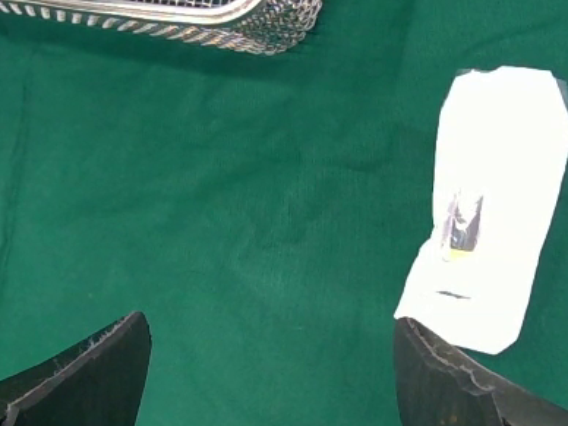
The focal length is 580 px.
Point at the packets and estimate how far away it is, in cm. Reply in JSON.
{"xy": [491, 214], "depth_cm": 23.6}
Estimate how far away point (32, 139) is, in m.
0.335
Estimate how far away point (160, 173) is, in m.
0.304
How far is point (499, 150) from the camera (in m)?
0.232
